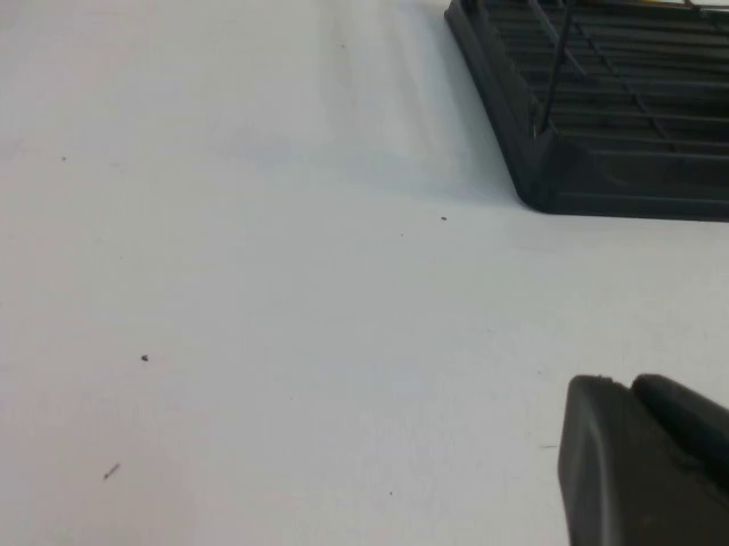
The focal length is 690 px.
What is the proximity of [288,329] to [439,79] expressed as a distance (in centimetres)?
31.2

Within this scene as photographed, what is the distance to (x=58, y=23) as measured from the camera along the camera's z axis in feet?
2.013

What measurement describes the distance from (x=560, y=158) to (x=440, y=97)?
0.541ft

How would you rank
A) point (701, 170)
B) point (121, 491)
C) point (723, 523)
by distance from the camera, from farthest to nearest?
point (701, 170), point (121, 491), point (723, 523)

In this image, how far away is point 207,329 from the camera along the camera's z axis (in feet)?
1.070

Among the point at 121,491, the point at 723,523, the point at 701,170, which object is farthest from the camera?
the point at 701,170

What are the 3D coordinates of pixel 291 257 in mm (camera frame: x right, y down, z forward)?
(-36, -13, 370)

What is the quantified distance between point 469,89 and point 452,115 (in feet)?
0.167

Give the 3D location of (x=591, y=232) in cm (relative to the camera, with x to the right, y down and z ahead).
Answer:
(13.5, -2.9, 40.1)

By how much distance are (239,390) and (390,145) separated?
0.766ft

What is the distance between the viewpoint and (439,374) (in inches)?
12.12

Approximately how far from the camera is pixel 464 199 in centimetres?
42.2

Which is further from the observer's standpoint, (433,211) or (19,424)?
(433,211)

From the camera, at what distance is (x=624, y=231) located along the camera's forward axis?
403mm

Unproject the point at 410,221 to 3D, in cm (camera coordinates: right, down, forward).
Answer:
(3.1, -3.6, 40.1)

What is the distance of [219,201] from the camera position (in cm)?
40.9

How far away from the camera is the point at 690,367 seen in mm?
320

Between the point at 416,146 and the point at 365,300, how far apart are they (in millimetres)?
165

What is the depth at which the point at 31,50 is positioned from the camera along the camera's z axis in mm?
567

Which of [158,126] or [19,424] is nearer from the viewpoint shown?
[19,424]

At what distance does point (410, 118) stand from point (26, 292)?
0.285 meters

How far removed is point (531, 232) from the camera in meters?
0.398

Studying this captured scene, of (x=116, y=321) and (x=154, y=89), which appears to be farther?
(x=154, y=89)
